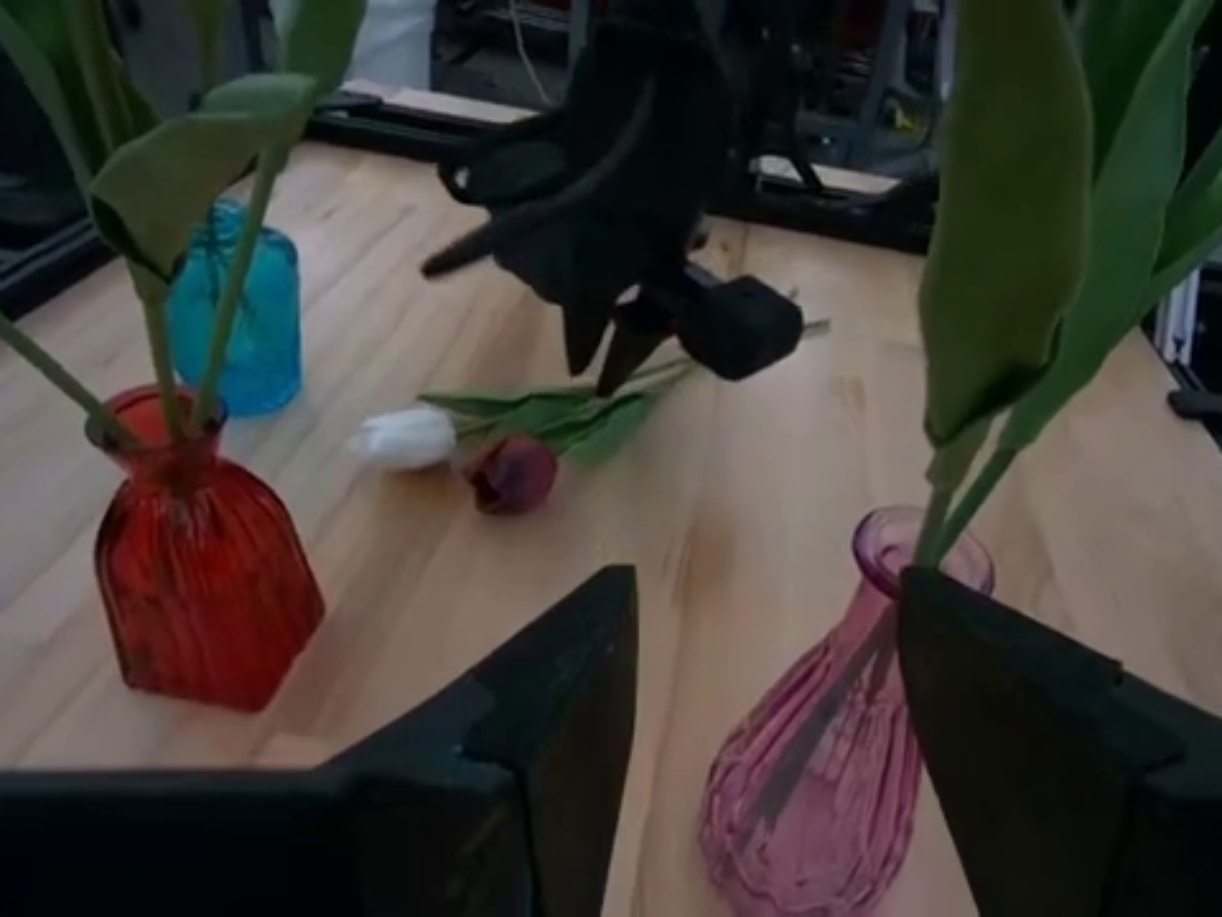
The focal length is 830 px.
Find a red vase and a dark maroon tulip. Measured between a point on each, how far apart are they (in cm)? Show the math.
Red vase: at (212, 597), depth ≈ 27.7 cm
Dark maroon tulip: at (510, 472), depth ≈ 38.3 cm
Gap in the image plane ≈ 8.7 cm
Depth gap = 38.3 - 27.7 = 10.6 cm
Straight-line distance = √(gap in the image plane² + depth gap²) = √(8.7² + 10.6²) = 13.7 cm
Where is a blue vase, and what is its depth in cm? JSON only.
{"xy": [263, 373], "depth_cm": 41.5}
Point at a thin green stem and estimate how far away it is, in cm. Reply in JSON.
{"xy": [70, 383], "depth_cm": 22.8}
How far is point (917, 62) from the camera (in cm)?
293.5
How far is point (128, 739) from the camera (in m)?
0.28
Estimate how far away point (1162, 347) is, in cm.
64.1
